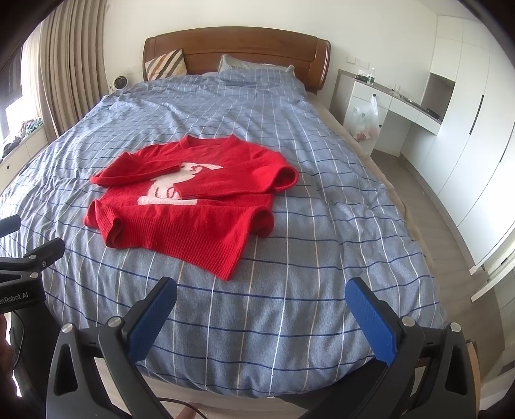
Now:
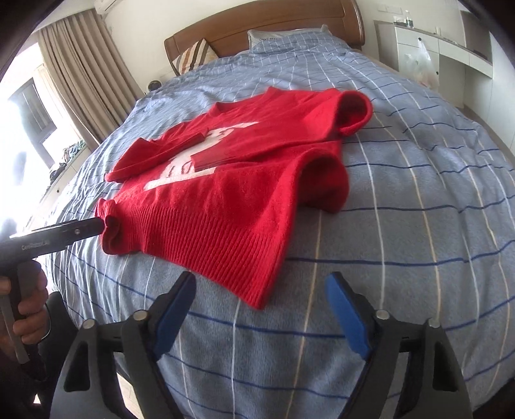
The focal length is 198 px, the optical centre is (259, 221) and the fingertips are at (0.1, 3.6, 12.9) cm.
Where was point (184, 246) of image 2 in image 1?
[180, 246]
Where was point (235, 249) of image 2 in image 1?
[212, 251]
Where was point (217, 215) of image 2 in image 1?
[202, 231]
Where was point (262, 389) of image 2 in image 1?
[227, 331]
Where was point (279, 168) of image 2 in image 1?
[239, 211]
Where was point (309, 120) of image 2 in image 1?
[256, 175]
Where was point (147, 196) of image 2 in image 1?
[148, 210]
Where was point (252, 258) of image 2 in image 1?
[222, 256]
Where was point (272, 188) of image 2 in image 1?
[234, 221]
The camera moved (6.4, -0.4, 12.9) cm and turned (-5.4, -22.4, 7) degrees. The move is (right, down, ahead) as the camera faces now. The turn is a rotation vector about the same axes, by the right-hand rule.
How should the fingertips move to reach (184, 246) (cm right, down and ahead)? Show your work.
In image 1: (180, 246)
Lens distortion: small
With the camera's turn undone = (180, 246) rotated by (5.4, 22.4, -7) degrees = (264, 230)
Shift in x = 264 - 184 = 80 px
Pixels from centre = 264 - 259 = 5 px
Depth = (focal length * move right - pixels from centre * move ahead) / shift = (198 * 6.4 - 5 * 12.9) / 80 = (1267.2 - 64.5) / 80 = 1202.7 / 80 = 15.0 cm
Right of the camera ≈ -6.1 cm
Down from the camera ≈ 2.0 cm
From the fingertips = (right, down, depth) - fingertips = (-6.1, 2.0, 15.0) - (0.1, 3.6, 12.9) = (-6.2, -1.6, 2.1) cm
If I closed now, would that point be between the fingertips? no
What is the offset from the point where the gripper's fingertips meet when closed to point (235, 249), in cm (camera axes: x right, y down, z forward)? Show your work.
In image 1: (212, 251)
Lens distortion: small
With the camera's turn undone = (212, 251) rotated by (5.4, 22.4, -7) degrees = (293, 232)
Shift in x = 293 - 235 = 58 px
Pixels from centre = 293 - 259 = 34 px
Depth = (focal length * move right - pixels from centre * move ahead) / shift = (198 * 6.4 - 34 * 12.9) / 58 = (1267.2 - 438.6) / 58 = 828.6 / 58 = 14.3 cm
Right of the camera = (x - centre x) * depth / focal length = (235 - 259) * 14.3 / 198 = -1.7 cm
Down from the camera = (y - centre y) * depth / focal length = (249 - 221) * 14.3 / 198 = 2.0 cm
From the fingertips = (right, down, depth) - fingertips = (-1.7, 2.0, 14.3) - (0.1, 3.6, 12.9) = (-1.8, -1.6, 1.4) cm
If I closed now, would that point be between the fingertips? no
